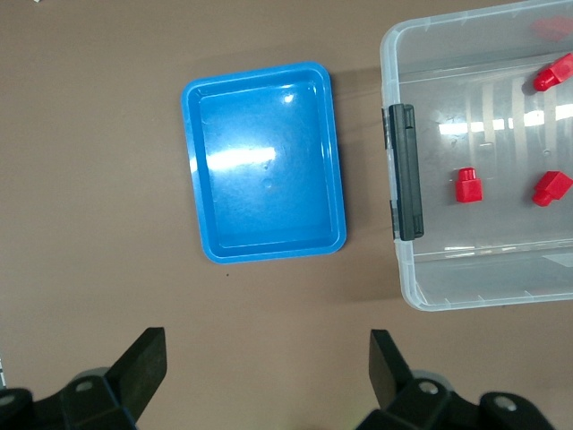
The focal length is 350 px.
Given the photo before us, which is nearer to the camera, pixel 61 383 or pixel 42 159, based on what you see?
pixel 42 159

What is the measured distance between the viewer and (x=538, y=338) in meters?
0.63

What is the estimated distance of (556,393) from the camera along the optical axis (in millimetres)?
644

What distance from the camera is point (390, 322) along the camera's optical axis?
65.4 centimetres

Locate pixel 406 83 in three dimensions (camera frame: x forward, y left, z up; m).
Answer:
(0.597, -0.202, 0.234)

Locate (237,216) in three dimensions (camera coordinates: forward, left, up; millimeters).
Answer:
(653, 97, 5)

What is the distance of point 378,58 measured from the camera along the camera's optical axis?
23.58 inches

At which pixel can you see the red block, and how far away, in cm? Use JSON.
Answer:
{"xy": [466, 186], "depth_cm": 58.0}

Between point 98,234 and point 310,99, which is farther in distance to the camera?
point 98,234

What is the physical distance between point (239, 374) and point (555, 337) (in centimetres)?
59.9

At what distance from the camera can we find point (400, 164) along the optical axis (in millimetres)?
452

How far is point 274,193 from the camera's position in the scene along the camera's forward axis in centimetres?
64.2

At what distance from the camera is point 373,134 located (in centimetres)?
61.5

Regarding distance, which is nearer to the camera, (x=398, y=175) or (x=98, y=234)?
(x=398, y=175)

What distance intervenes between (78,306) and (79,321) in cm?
3.1

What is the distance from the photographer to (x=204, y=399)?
70.6cm

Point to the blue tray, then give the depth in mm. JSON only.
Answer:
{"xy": [265, 160], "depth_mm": 636}

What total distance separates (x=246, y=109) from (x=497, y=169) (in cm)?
45.6

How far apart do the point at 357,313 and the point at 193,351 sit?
33.5cm
